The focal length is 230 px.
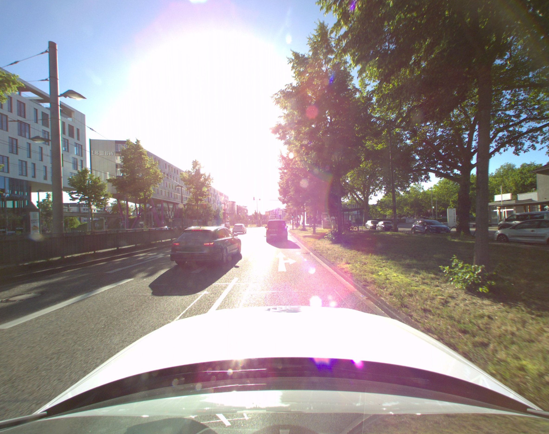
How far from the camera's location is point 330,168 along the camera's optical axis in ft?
45.7

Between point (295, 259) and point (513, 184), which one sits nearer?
point (295, 259)

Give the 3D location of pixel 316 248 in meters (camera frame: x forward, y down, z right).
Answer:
(12.36, 1.70, 2.36)

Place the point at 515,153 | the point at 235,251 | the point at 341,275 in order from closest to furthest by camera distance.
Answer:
the point at 341,275, the point at 235,251, the point at 515,153

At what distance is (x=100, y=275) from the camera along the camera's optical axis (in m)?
7.24

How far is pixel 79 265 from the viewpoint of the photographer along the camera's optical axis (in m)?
8.42

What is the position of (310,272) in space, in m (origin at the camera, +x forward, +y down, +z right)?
(7.20, 1.75, 1.16)

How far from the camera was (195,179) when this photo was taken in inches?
907

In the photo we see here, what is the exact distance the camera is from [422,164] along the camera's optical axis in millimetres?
19316

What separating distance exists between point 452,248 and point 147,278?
451 inches

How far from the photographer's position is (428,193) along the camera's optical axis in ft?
240

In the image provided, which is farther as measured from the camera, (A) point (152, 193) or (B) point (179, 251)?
(A) point (152, 193)

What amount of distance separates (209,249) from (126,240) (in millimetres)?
7344

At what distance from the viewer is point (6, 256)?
684 centimetres

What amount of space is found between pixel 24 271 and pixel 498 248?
1641 centimetres

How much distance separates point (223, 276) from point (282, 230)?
10868 millimetres

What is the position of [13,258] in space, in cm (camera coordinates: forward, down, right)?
(699, 125, -785)

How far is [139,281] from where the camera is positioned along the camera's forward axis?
6482 millimetres

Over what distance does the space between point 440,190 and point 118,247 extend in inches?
3456

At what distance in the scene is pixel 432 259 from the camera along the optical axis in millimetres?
7206

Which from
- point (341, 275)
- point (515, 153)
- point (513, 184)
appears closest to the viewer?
point (341, 275)

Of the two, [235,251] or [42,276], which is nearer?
[42,276]

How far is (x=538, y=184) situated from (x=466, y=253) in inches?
1193
